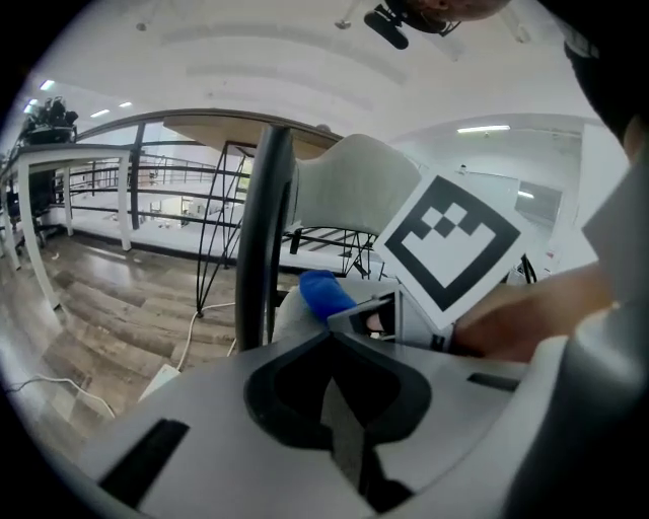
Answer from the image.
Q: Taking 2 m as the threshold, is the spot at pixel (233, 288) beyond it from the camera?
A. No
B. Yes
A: A
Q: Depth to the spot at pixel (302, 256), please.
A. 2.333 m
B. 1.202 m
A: B
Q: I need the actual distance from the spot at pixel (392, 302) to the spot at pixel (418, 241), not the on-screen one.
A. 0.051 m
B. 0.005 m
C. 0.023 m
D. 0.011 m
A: A
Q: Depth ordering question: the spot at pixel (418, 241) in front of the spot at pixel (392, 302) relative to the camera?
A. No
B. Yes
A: B
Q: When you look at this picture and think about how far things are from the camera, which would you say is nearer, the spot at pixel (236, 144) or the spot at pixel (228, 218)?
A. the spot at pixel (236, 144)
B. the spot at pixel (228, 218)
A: A
